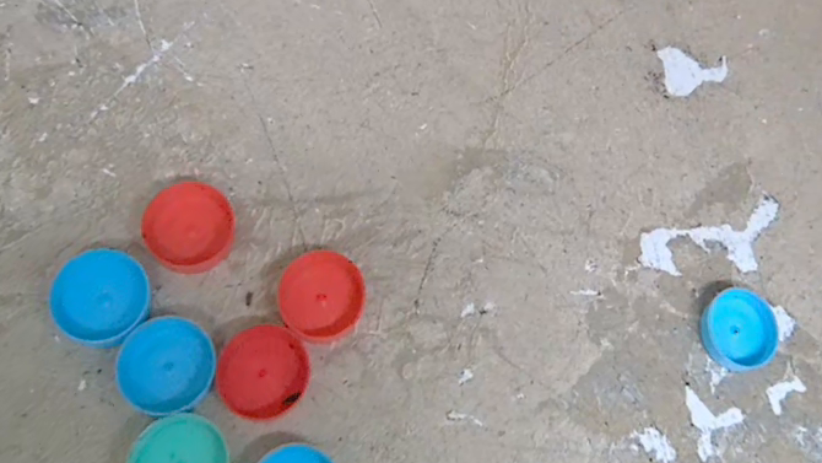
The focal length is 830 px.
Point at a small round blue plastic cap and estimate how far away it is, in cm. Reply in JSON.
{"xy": [102, 285], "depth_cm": 23.8}
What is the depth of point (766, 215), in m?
0.31
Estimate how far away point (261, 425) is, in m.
0.24
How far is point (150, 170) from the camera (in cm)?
26.1
